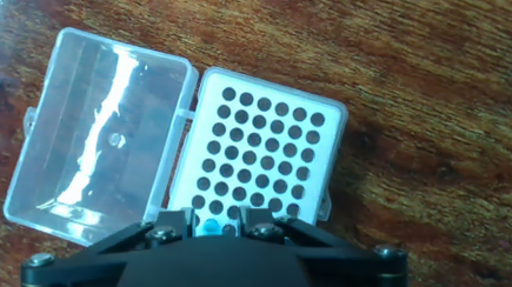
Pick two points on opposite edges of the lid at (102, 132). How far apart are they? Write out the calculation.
Actual size ≈ 13.1 cm
Edge pixels: (72, 240), (128, 45)
Size in pixels = √((128 − 72)² + (240 − 45)²) = 203 px
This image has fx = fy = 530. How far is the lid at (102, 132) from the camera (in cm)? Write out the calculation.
Distance from the camera = focal length × actual size ÷ size in pixels = 530 × 13.1 ÷ 203 = 34.2 cm
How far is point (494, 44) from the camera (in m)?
0.360
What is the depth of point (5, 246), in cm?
35.2
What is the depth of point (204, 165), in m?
0.298
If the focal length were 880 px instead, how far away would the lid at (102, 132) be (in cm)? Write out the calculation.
Distance from the camera = focal length × actual size ÷ size in pixels = 880 × 13.1 ÷ 203 = 56.8 cm
